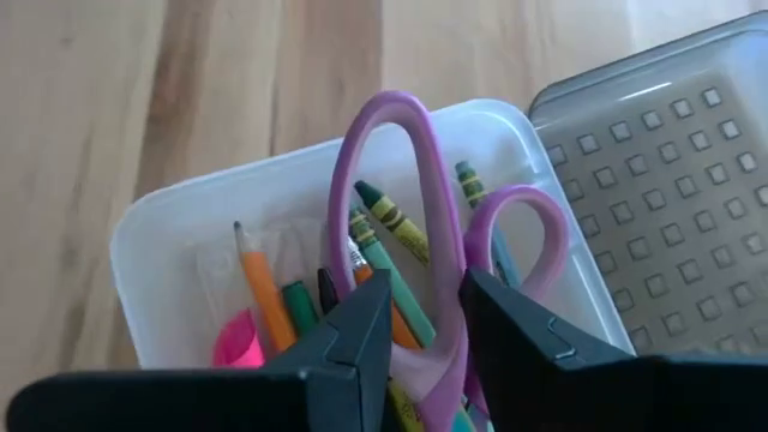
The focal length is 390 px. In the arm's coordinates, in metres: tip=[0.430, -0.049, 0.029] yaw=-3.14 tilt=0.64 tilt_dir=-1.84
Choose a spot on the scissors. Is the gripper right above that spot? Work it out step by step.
Scissors: at (433, 371)
Spot straight below the gripper: (416, 287)
Error right in the image ≈ 0.003 m
Error up in the image ≈ -0.024 m
Image right, in the arm's axes = (cos(yaw), sin(yaw)) = (cos(-3.14), sin(-3.14)) = (-1.000, -0.002)
Image up, in the arm's axes = (-sin(yaw), cos(yaw)) = (0.002, -1.000)
Move = error right × image right + error up × image up = 0.003 × (-1.000, -0.002) + (-0.024) × (0.002, -1.000) = (-0.003, 0.024) m
Target = tip + move = (0.430, -0.049) + (-0.003, 0.024) = (0.427, -0.025) m
Distance to move = √((-0.003)² + 0.024²) = 0.024 m
Lined up (within 0.02 m)? 0.024 ≥ 0.02, so no
